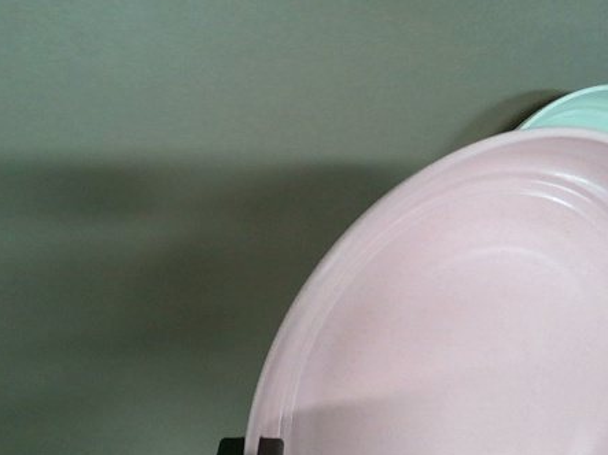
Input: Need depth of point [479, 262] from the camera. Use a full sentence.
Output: The camera's distance to point [479, 262] comes out to 6.7 inches.
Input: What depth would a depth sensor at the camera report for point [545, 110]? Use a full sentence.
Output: The distance between the lens and point [545, 110] is 13.9 inches.
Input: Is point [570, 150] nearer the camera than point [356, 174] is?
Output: yes
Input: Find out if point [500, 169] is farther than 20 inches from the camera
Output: no
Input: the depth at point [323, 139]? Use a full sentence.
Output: Point [323, 139] has a depth from the camera of 12.9 inches.
